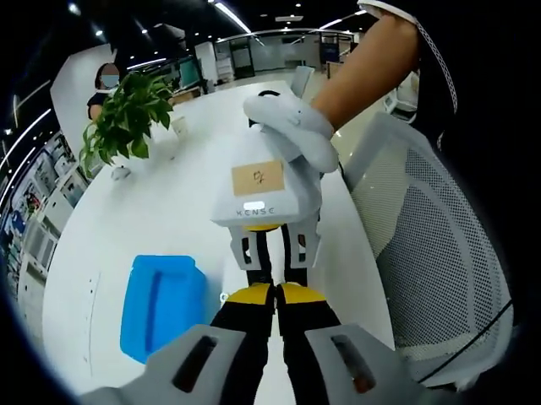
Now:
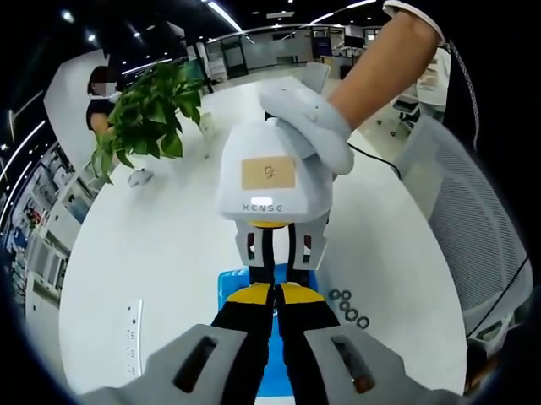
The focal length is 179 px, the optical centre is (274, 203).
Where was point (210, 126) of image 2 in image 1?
[184, 130]
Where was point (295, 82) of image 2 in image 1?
[284, 86]
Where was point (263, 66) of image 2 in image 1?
[270, 68]
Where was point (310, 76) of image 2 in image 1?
[297, 80]
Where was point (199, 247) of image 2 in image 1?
[142, 237]
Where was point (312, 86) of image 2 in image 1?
[296, 91]
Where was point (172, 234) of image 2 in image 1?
[129, 225]
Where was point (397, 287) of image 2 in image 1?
hidden
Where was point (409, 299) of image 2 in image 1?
hidden
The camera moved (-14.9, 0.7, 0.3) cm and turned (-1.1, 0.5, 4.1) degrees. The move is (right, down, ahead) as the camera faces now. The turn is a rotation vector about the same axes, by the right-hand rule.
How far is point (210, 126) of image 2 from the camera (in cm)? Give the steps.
Match in image 1: (184, 130)
Lens distortion: too large to triangulate
Estimated depth ≈ 60.0 cm
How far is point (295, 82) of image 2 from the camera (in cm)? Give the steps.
Match in image 1: (284, 86)
Lens distortion: too large to triangulate
Estimated depth ≈ 106.1 cm
